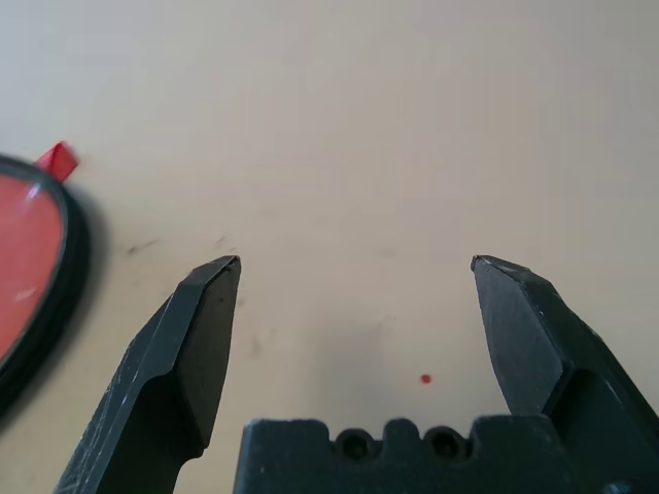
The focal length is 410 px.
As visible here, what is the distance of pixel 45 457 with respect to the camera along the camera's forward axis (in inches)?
6.55

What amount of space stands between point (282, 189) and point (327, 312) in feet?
0.245

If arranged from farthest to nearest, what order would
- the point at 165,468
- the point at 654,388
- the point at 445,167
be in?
the point at 445,167, the point at 654,388, the point at 165,468

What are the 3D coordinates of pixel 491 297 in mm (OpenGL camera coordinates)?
(45, -14, -109)

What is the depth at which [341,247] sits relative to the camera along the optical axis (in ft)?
0.643

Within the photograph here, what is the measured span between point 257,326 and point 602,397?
0.136 metres

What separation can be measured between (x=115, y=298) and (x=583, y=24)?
32.1 cm

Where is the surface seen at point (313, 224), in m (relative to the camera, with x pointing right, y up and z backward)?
(-0.005, 0.011, -0.205)

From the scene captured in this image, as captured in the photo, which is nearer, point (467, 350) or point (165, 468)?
point (165, 468)

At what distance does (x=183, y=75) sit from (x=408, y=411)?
25.5 centimetres

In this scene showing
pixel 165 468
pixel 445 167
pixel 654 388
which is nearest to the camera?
pixel 165 468

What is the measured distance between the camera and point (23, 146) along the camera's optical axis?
264mm

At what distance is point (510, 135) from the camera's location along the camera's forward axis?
0.711 feet

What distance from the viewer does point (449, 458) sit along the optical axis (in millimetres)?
59

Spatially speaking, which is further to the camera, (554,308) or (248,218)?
(248,218)

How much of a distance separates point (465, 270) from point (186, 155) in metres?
0.170

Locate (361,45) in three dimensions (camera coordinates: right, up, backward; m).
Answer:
(0.025, 0.135, -0.270)

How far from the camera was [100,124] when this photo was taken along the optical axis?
0.872 ft

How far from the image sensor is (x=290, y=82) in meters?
0.261

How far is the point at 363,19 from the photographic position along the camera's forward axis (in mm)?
285

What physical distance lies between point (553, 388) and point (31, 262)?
238 mm

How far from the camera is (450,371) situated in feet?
0.529
